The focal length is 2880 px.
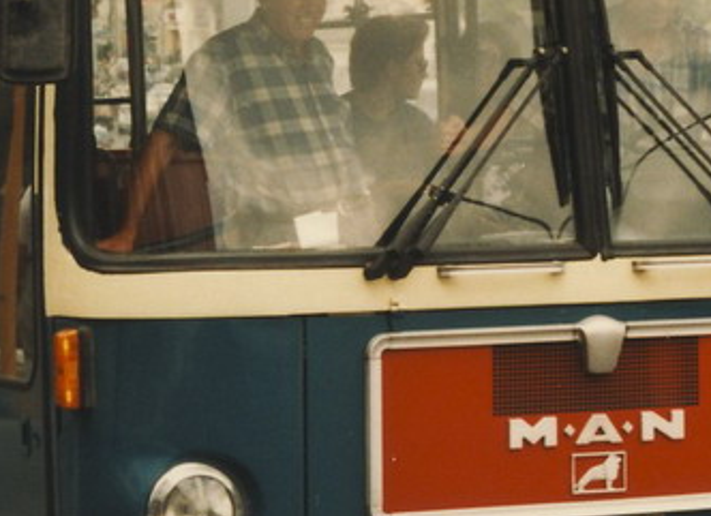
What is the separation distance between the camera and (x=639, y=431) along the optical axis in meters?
6.78

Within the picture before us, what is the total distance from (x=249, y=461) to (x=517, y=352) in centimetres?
68

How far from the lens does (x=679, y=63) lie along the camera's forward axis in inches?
271

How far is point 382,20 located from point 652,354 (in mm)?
1008

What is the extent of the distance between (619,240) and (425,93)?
1.90 feet

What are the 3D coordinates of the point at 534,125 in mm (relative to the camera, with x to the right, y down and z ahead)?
(413, -307, 6693)

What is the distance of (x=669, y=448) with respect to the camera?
22.3ft

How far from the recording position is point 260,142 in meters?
6.56

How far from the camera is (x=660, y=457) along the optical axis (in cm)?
680

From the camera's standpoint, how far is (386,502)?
6557 mm

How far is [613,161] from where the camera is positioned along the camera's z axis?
677 centimetres

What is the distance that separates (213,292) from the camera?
6452 millimetres

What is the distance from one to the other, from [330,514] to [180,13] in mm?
1190

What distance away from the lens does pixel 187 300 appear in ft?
21.1

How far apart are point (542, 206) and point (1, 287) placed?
4.49 ft

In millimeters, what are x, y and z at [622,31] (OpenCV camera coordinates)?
(624, -533, 6797)

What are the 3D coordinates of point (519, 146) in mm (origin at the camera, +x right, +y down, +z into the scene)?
(378, -258, 6696)

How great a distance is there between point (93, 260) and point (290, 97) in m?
0.59
